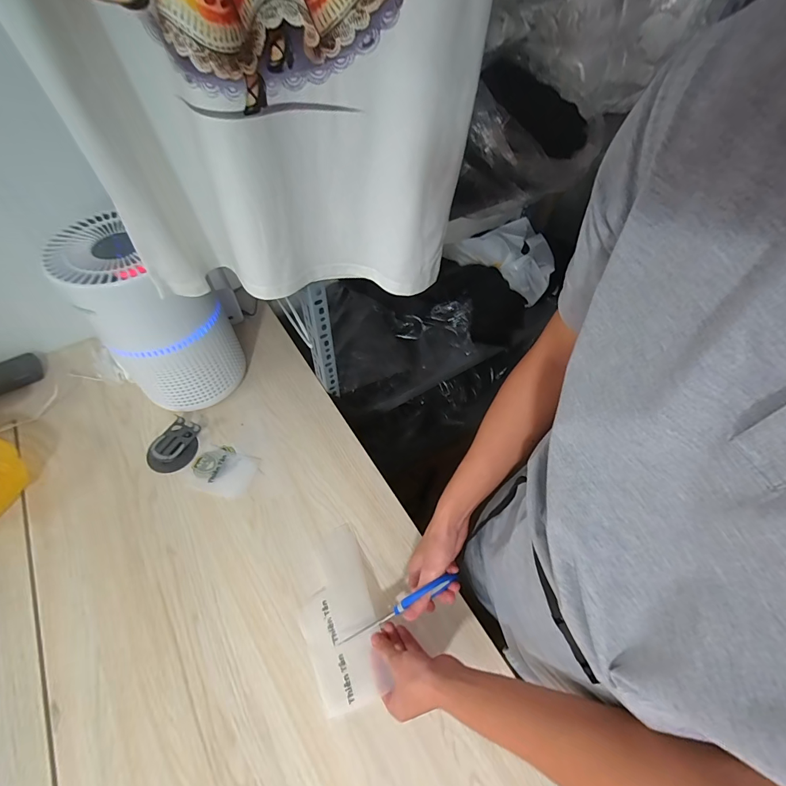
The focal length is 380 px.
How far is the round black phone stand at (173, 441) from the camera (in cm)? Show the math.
Opposite edges: (199, 424), (153, 470)
True size: about 11.8 cm
Size in pixels = sqrt((199 - 153)^2 + (470 - 424)^2) = 65 px
Distance = focal length * true size / size in pixels = 380 * 11.8 / 65 = 69.0 cm
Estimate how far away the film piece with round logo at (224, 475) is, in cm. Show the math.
Opposite edges: (190, 470), (258, 470)
True size: about 12.0 cm
Size in pixels = 258 - 190 = 68 px
Distance = focal length * true size / size in pixels = 380 * 12.0 / 68 = 67.1 cm
